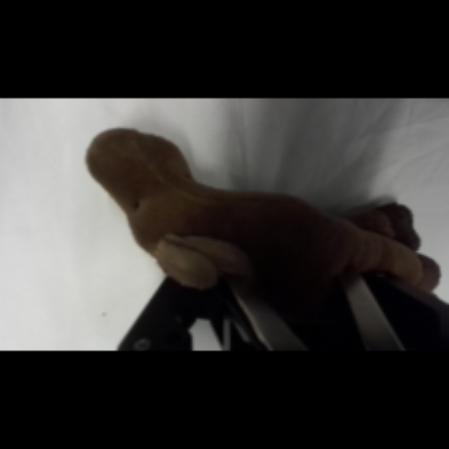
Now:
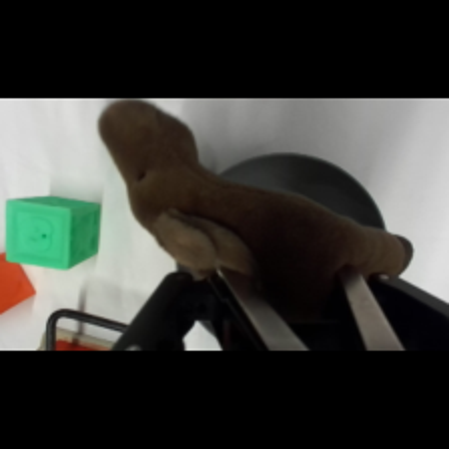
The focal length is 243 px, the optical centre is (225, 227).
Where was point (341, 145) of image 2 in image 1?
out of view
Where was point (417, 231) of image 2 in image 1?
out of view
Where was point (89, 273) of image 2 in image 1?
out of view
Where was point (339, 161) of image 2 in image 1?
out of view
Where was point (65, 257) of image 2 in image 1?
out of view
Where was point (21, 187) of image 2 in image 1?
out of view
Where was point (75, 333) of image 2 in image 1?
out of view
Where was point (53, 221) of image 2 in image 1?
out of view
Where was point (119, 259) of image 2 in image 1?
out of view
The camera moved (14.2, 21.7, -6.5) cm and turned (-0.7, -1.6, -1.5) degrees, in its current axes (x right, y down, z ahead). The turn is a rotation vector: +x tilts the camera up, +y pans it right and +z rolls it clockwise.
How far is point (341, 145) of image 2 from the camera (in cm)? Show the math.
Same point in image 1: out of view, so can't triangulate
Depth by eye ≈ 24.0 cm
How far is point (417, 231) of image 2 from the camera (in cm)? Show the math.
Same point in image 1: out of view, so can't triangulate
Depth by eye ≈ 25.3 cm
